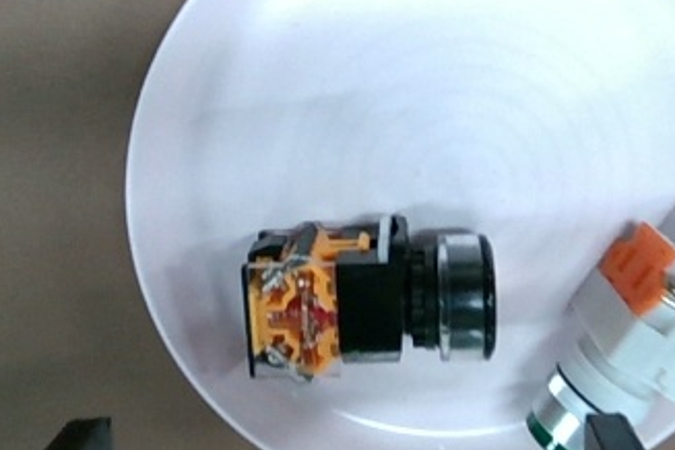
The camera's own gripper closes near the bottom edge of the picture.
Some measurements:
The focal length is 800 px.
- Determine if the end effector, advanced 11 cm along its pointing direction, would still be short of the orange switch.
- Nope
- Relative to my gripper, is the plate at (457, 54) on the left or the right?
- Right
- how far ahead along the gripper direction is the plate
Report lengths in centimetres. Roughly is fine.
- Around 7 cm
- How big a vertical shift, in the gripper's own frame, aims the gripper at the plate in centimetres? Roughly is fine.
- Up: 8 cm
